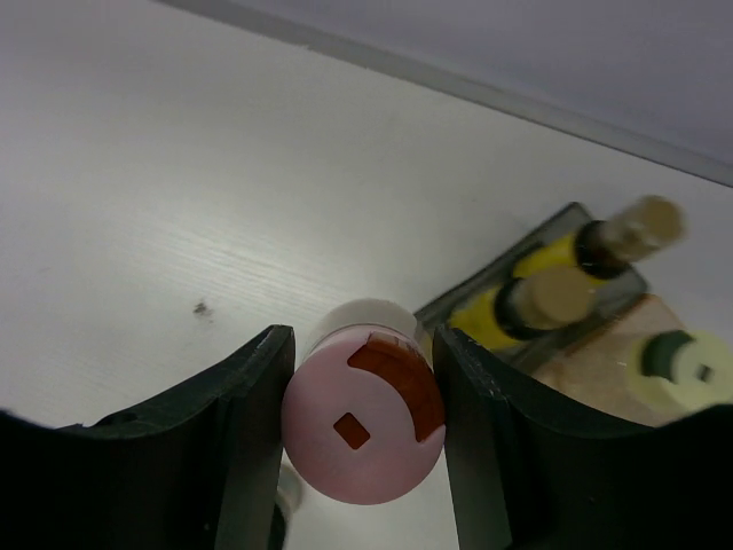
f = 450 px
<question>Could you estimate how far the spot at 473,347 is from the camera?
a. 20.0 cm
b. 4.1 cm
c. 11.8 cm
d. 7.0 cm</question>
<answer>c</answer>
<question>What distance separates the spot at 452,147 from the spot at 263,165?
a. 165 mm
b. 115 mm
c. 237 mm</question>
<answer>a</answer>
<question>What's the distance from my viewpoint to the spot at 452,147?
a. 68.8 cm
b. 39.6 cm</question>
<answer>b</answer>
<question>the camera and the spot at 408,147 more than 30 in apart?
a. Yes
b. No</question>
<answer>b</answer>
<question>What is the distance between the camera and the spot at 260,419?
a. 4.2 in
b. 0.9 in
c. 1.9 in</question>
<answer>a</answer>
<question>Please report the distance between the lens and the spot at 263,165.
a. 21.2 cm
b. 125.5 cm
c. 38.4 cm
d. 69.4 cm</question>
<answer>c</answer>
